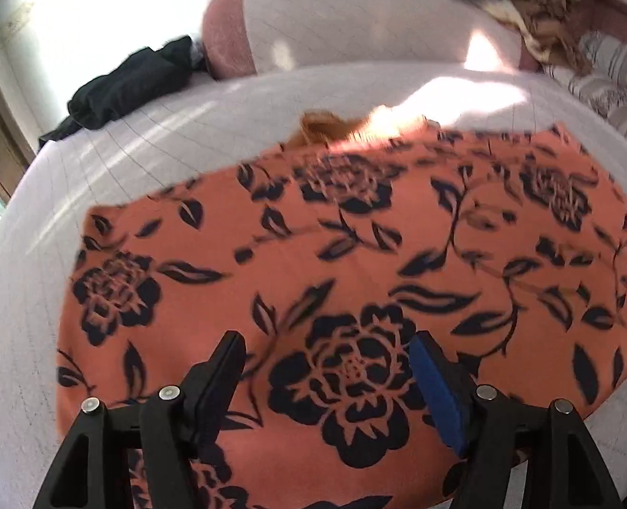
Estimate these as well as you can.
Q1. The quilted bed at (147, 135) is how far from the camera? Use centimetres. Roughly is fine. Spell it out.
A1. Thirty-four centimetres

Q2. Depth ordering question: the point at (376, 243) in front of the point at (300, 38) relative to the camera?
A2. Yes

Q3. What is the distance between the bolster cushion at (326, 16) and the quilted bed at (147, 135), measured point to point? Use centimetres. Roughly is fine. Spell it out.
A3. Thirty-nine centimetres

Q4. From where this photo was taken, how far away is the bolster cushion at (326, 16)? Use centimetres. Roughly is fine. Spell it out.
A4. Forty-one centimetres

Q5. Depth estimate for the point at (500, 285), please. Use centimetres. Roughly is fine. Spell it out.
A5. Thirteen centimetres

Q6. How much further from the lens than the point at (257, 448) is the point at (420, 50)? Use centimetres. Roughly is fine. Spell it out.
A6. Thirty-six centimetres

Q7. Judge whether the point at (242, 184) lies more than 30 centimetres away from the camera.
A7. No

